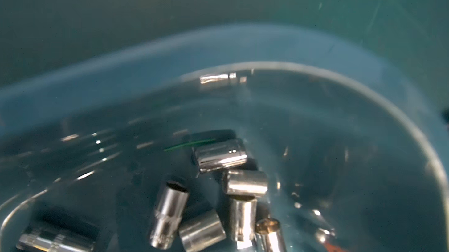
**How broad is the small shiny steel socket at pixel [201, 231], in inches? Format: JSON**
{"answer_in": 0.8}

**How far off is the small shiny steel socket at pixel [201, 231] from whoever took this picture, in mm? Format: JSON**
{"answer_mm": 94}

